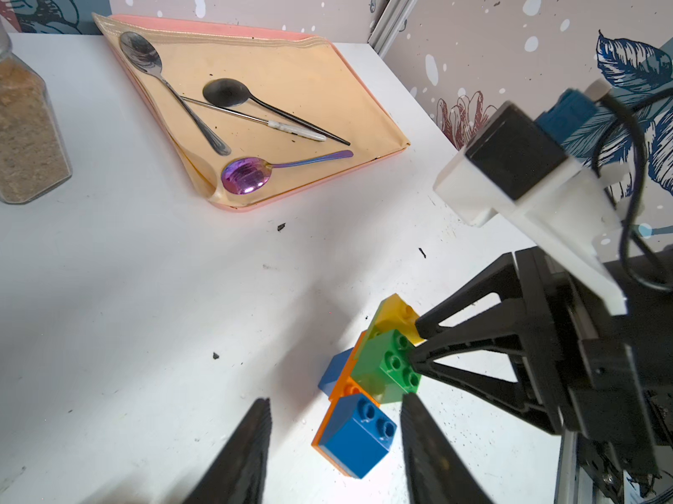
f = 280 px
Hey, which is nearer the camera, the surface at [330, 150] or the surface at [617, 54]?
The surface at [330, 150]
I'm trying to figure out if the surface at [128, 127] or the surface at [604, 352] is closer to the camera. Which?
The surface at [604, 352]
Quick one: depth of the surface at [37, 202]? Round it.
21 cm
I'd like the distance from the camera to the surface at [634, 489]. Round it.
38 cm
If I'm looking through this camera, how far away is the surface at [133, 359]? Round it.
20 cm
